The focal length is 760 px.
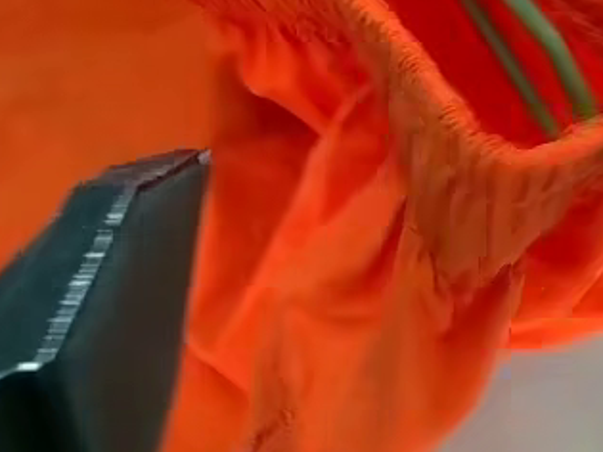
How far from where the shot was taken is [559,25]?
12.1 centimetres

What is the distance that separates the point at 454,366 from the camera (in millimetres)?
125

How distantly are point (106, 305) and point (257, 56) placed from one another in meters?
0.091

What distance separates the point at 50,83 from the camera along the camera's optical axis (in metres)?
0.238

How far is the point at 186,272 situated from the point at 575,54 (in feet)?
0.237

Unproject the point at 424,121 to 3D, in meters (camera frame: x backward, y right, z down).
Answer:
(-0.096, 0.016, -0.013)

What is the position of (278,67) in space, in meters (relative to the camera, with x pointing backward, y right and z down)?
(-0.151, -0.005, -0.032)

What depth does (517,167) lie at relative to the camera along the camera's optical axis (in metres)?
0.090

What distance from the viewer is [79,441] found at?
2.59 inches

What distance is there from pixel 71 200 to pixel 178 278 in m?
0.017

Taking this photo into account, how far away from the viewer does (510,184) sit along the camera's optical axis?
0.092 metres

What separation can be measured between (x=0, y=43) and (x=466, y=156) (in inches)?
7.80

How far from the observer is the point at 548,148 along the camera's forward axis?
0.296ft

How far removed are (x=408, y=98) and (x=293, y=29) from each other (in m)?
0.045

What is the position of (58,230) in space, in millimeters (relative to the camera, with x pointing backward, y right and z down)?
(-75, -23, 0)

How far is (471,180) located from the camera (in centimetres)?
9.4

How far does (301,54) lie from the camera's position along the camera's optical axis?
14.5 centimetres
